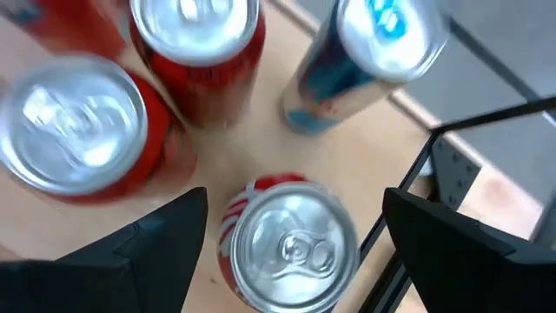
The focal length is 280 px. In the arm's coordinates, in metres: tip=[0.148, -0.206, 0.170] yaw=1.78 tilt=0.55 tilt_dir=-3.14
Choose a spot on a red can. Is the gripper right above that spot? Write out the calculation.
Red can: pixel (287, 243)
Spot straight below the gripper: (298, 202)
Error right in the picture ≈ -0.005 m
Error up in the picture ≈ -0.016 m
Picture right, in the arm's axes = (cos(yaw), sin(yaw)) = (cos(1.78), sin(1.78)) = (-0.208, 0.978)
Picture up, in the arm's axes = (-sin(yaw), cos(yaw)) = (-0.978, -0.208)
Move = error right × picture right + error up × picture up = -0.005 × (-0.208, 0.978) + (-0.016) × (-0.978, -0.208) = (0.017, -0.002) m
Target = tip + move = (0.148, -0.206) + (0.017, -0.002) = (0.165, -0.208) m
Distance to move = √(0.017² + (-0.002)²) = 0.017 m
Lined up (within 0.02 m)? 0.017 < 0.02, so yes
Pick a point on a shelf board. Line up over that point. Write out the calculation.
Shelf board: pixel (260, 149)
Spot straight below the gripper: (298, 202)
Error right in the picture ≈ -0.009 m
Error up in the picture ≈ 0.046 m
Picture right, in the arm's axes = (cos(yaw), sin(yaw)) = (cos(1.78), sin(1.78)) = (-0.208, 0.978)
Picture up, in the arm's axes = (-sin(yaw), cos(yaw)) = (-0.978, -0.208)
Move = error right × picture right + error up × picture up = -0.009 × (-0.208, 0.978) + 0.046 × (-0.978, -0.208) = (-0.043, -0.018) m
Target = tip + move = (0.148, -0.206) + (-0.043, -0.018) = (0.105, -0.224) m
Distance to move = √((-0.043)² + (-0.018)²) = 0.047 m
Lined up before the move (within 0.02 m)? 0.047 ≥ 0.02, so no
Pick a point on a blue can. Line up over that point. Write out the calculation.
Blue can: pixel (373, 60)
Spot straight below the gripper: (298, 202)
Error right in the picture ≈ 0.031 m
Error up in the picture ≈ 0.061 m
Picture right, in the arm's axes = (cos(yaw), sin(yaw)) = (cos(1.78), sin(1.78)) = (-0.208, 0.978)
Picture up, in the arm's axes = (-sin(yaw), cos(yaw)) = (-0.978, -0.208)
Move = error right × picture right + error up × picture up = 0.031 × (-0.208, 0.978) + 0.061 × (-0.978, -0.208) = (-0.066, 0.018) m
Target = tip + move = (0.148, -0.206) + (-0.066, 0.018) = (0.082, -0.188) m
Distance to move = √((-0.066)² + 0.018²) = 0.068 m
Lined up before the move (within 0.02 m)? 0.068 ≥ 0.02, so no
